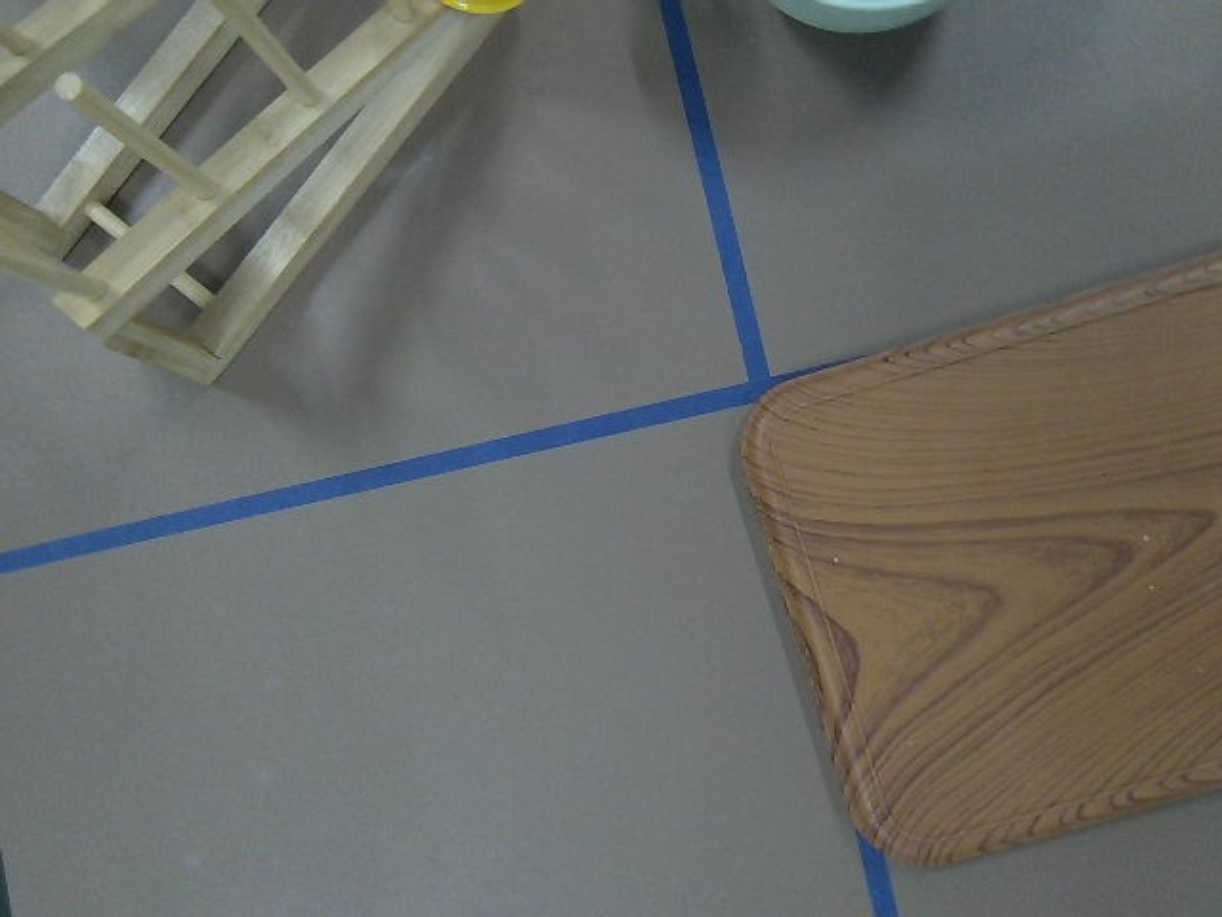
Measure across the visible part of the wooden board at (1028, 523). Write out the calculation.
True size ~ 21.4 cm
Opposite edges: (972, 331), (1116, 818)
Size in the image = sqrt((1116 - 972)**2 + (818 - 331)**2) = 508 px
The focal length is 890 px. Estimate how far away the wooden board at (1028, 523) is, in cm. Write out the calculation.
Depth = focal length * true size / size in the image = 890 * 21.4 / 508 = 37.5 cm
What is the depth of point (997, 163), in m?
0.41
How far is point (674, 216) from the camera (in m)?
0.42
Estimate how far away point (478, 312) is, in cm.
42.2
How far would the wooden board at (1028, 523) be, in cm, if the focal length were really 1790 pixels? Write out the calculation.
Depth = focal length * true size / size in the image = 1790 * 21.4 / 508 = 75.4 cm
